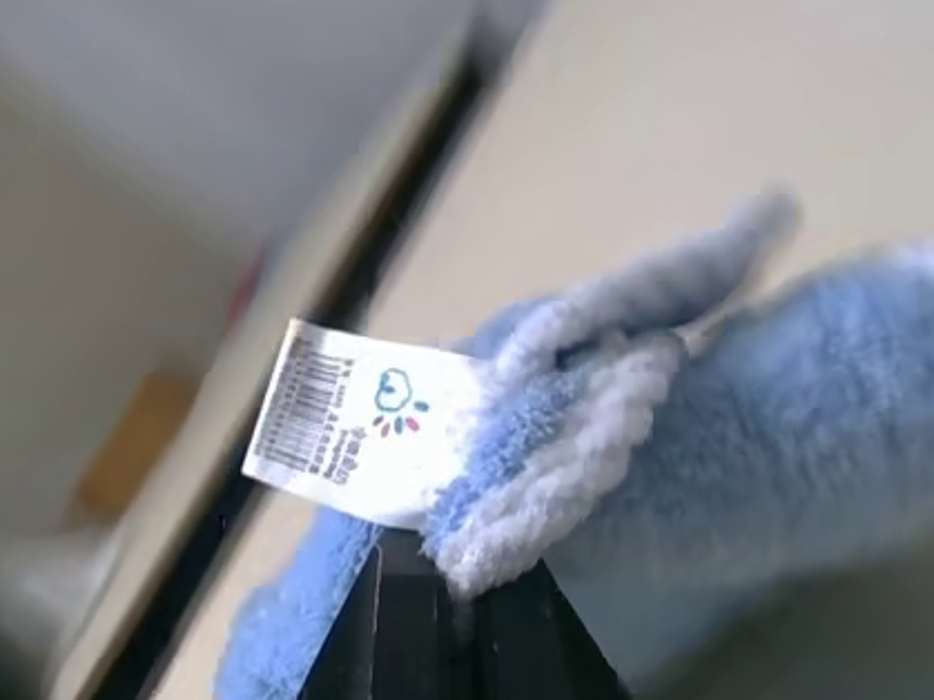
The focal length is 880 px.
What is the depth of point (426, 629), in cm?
9.2
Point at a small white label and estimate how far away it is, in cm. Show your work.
Pixel: (364, 424)
Endpoints: (340, 509), (389, 343)
Span in pixels = sqrt((389 - 340)^2 + (509 - 343)^2) = 173 px
True span: about 2.7 cm
Distance from the camera = focal length * true span / span in pixels = 880 * 2.7 / 173 = 13.7 cm
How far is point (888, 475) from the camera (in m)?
0.113
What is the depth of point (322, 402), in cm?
14.1
